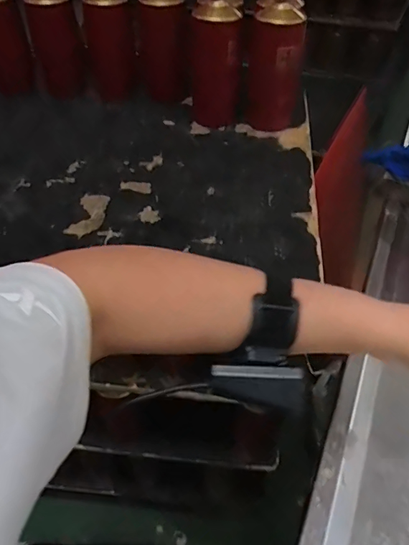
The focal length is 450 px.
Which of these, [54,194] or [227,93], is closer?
[54,194]

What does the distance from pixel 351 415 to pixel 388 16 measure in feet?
5.005

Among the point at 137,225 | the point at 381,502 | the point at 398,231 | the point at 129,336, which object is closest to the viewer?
the point at 129,336

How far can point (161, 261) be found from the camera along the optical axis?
0.330 m

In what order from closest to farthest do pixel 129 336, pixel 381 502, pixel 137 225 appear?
pixel 129 336, pixel 381 502, pixel 137 225

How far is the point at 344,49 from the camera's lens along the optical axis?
1551 millimetres

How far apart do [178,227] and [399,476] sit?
35.5cm

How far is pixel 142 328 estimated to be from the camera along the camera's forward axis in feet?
1.031

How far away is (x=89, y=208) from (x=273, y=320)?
1.139 ft

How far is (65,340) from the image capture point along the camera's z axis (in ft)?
0.847

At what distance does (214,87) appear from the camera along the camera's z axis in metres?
0.755

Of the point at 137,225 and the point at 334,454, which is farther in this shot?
the point at 137,225

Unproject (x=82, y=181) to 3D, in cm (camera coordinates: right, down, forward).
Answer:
(-17.4, -13.0, 65.0)

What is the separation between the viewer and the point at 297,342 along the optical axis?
33.8 cm

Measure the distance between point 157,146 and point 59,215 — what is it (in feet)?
0.702

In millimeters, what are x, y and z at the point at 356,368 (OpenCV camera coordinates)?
(172, 108, 517)

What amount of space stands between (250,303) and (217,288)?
28mm

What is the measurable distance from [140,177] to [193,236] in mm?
163

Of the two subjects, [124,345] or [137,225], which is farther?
[137,225]

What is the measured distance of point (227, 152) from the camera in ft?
2.333

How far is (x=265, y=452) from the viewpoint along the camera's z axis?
785mm

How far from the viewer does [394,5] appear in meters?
1.494

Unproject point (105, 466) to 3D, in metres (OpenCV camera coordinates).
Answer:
(-0.193, 0.376, 0.888)
